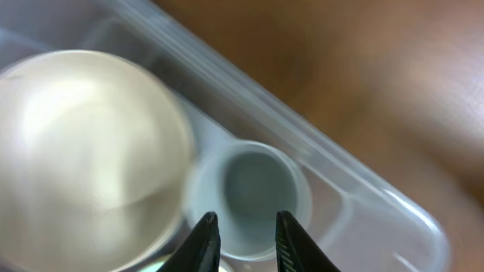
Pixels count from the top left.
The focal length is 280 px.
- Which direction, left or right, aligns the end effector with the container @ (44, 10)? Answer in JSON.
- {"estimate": "left"}
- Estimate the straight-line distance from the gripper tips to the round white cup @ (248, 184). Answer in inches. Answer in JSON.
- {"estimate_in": 8.4}
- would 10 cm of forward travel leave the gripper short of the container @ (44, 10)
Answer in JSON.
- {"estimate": true}
